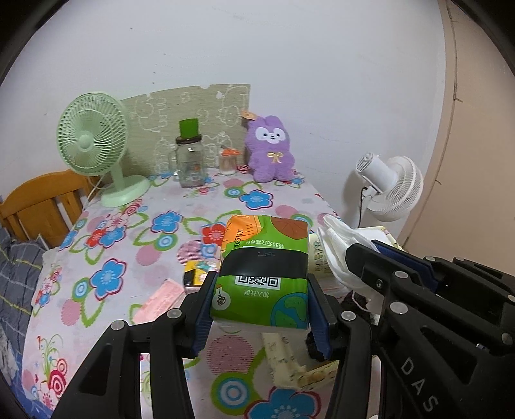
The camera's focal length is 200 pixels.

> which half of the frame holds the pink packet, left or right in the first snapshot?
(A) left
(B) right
(A) left
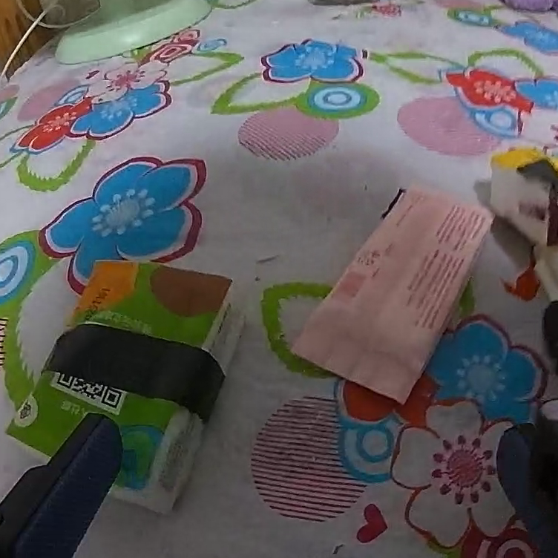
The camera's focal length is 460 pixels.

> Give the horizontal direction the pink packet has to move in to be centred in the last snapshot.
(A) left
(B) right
(A) left
